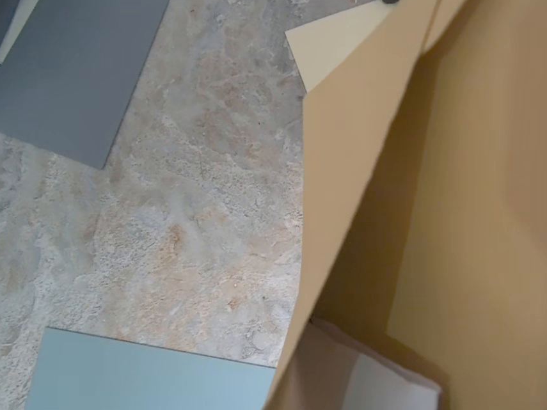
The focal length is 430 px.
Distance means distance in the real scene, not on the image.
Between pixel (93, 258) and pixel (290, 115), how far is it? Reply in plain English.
Estimated: 16.8 cm.
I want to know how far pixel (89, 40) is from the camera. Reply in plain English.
It's roughly 34.8 cm from the lens.
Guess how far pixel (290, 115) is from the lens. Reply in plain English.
About 33.0 cm.
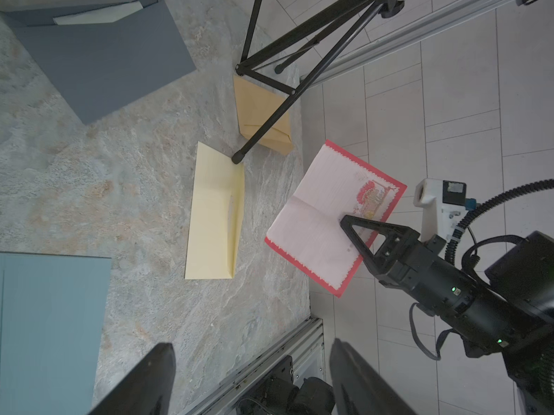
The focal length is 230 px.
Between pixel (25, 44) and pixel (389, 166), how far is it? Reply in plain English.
Estimated: 71.9 cm.
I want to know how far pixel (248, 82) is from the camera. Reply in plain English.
It's roughly 51.8 cm from the lens.
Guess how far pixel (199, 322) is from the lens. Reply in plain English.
About 37.1 cm.
